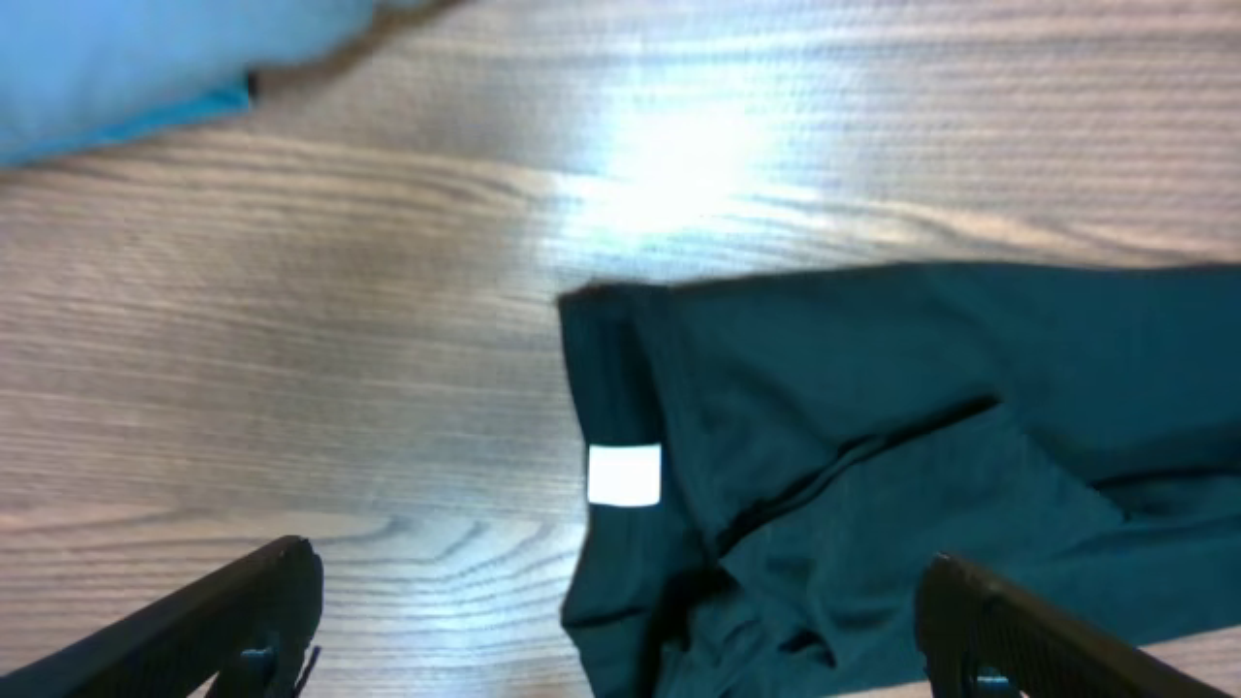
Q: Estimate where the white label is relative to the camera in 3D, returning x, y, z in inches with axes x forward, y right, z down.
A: 11.4, 0.0, 2.1
